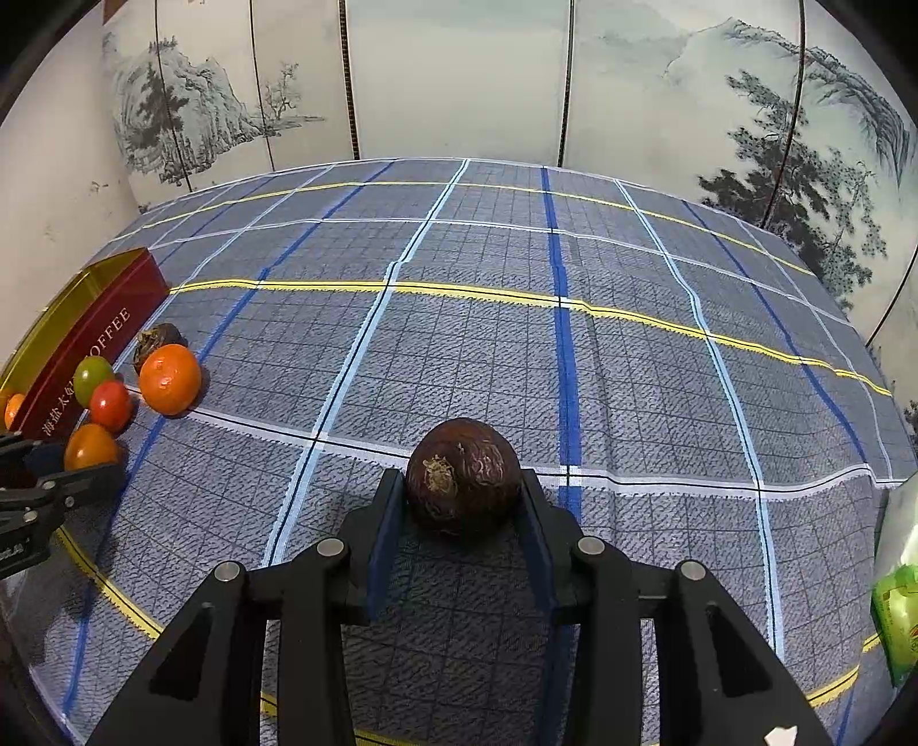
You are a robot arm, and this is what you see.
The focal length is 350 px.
(1) How wide is the dark brown round fruit from the gripper's point of view, in mm? Format: JSON
Solution: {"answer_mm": 35}
(2) Say the depth of the dark brown round fruit. (in mm) Format: JSON
Solution: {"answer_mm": 99}
